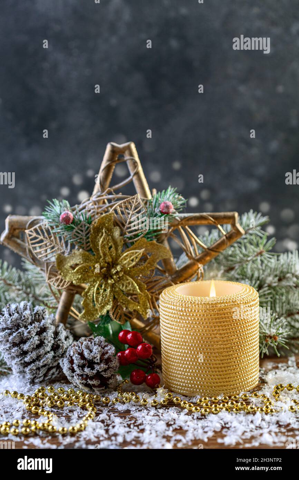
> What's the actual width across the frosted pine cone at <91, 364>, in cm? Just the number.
3.9
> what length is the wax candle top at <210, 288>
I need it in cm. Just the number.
5.2
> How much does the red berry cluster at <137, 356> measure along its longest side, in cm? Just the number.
4.5
